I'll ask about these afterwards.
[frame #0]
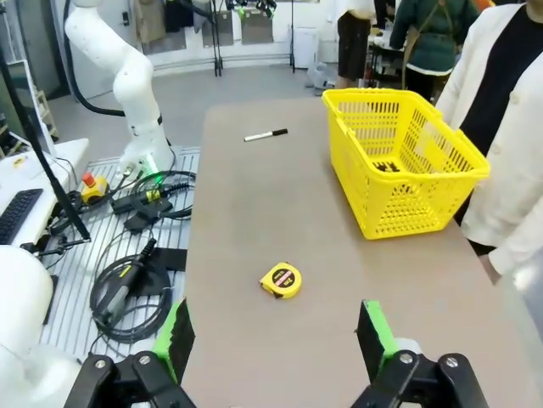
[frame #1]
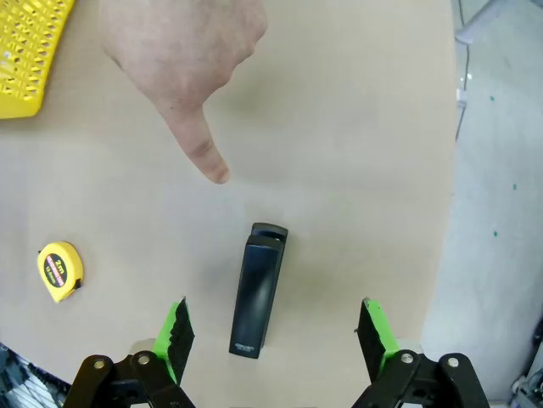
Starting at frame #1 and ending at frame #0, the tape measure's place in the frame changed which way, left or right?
right

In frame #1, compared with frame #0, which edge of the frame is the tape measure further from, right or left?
right

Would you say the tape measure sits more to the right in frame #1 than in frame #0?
no

